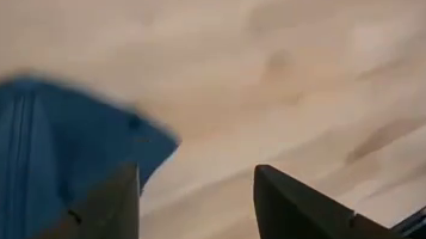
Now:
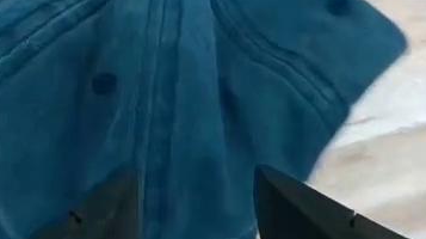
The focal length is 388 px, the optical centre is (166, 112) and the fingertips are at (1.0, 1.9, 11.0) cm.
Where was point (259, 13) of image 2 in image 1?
[86, 136]
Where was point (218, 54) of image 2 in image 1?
[57, 165]
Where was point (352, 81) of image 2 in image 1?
[142, 171]
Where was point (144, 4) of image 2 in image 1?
[7, 140]
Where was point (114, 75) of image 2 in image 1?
out of view
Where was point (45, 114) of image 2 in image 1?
out of view
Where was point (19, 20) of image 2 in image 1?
out of view
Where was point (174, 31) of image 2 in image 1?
[26, 155]
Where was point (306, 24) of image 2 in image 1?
[111, 139]
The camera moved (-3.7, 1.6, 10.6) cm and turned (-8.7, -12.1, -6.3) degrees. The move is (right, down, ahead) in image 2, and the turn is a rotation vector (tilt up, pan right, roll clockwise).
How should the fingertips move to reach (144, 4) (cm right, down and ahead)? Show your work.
Match in image 1: (7, 140)
Lens distortion: small
Corrected for the turn = (7, 140) rotated by (8.7, 12.1, 6.3) degrees = (97, 69)
Parallax in y = 69 - 4 = 65 px
Pixels from centre = 69 - 112 = -43 px
Depth = (focal length · move down - pixels from centre · move ahead) / parallax = (388 · 1.6 - (-43) · 10.6) / 65 = (620.8 - (-455.8)) / 65 = 1076.6 / 65 = 16.6 cm
Right of the camera = (x - centre x) · depth / focal length = (144 - 166) · 16.6 / 388 = -0.9 cm
Down from the camera = (y - centre y) · depth / focal length = (4 - 112) · 16.6 / 388 = -4.6 cm
Offset = (right, down, depth) - fingertips = (-0.9, -4.6, 16.6) - (1.0, 1.9, 11.0) = (-1.9, -6.5, 5.6) cm
Between the fingers? no
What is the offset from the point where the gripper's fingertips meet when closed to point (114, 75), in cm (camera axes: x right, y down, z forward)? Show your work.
Match in image 1: out of view, so can't triangulate
Estimated depth ≈ 16.3 cm
Right of the camera = (x - centre x) · depth / focal length = (114 - 166) · 16.3 / 388 = -2.2 cm
Down from the camera = (y - centre y) · depth / focal length = (75 - 112) · 16.3 / 388 = -1.6 cm
Offset = (right, down, depth) - fingertips = (-2.2, -1.6, 16.3) - (1.0, 1.9, 11.0) = (-3.2, -3.5, 5.3) cm
Between the fingers? no
